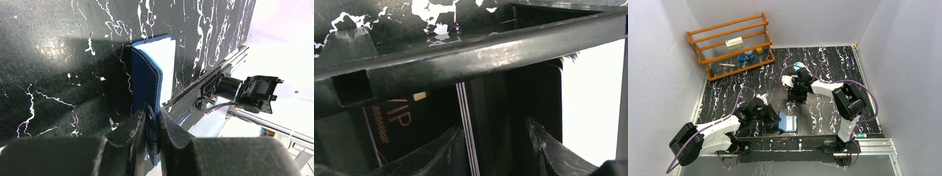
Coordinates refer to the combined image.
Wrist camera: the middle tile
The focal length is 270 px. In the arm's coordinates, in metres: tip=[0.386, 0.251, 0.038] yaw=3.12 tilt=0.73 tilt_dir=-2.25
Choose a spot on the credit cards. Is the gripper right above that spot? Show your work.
Credit cards: at (472, 151)
Where the gripper would land: (479, 109)
Gap right in the picture ≈ -0.018 m
Gap up in the picture ≈ -0.009 m
Picture right, in the arm's axes = (cos(yaw), sin(yaw)) = (cos(3.12), sin(3.12)) = (-1.000, 0.022)
Picture up, in the arm's axes = (-sin(yaw), cos(yaw)) = (-0.022, -1.000)
Move = gap right · picture right + gap up · picture up = -0.018 · (-1.000, 0.022) + (-0.009) · (-0.022, -1.000) = (0.018, 0.009) m
New position = tip + move = (0.386, 0.251) + (0.018, 0.009) = (0.404, 0.260) m
Distance to move = √(0.018² + 0.009²) = 0.02012 m
Lined up (within 0.02 m)? 0.02012 ≥ 0.02, so no
